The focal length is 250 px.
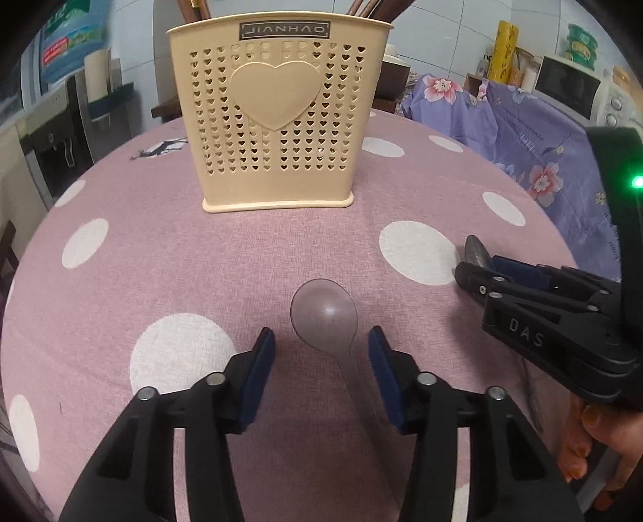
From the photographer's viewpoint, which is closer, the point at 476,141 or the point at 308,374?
the point at 308,374

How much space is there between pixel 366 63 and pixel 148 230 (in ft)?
0.692

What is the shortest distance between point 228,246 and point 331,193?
93 mm

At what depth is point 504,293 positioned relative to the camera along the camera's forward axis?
10.5cm

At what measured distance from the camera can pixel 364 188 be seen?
230 millimetres

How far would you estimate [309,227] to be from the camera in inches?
7.36

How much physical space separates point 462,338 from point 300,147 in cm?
17.0

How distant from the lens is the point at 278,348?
0.411 feet

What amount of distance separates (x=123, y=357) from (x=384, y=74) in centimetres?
77.3

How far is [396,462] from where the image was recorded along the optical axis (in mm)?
89

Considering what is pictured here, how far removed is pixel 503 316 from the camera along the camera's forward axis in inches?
3.39

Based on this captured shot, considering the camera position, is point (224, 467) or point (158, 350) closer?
point (224, 467)

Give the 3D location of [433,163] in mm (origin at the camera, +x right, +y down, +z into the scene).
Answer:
(156, -148, 297)

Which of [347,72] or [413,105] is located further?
[413,105]

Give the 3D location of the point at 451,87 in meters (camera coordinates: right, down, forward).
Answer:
(0.398, -0.560, 0.524)

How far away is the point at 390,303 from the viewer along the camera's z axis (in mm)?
149

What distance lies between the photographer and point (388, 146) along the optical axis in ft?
1.028
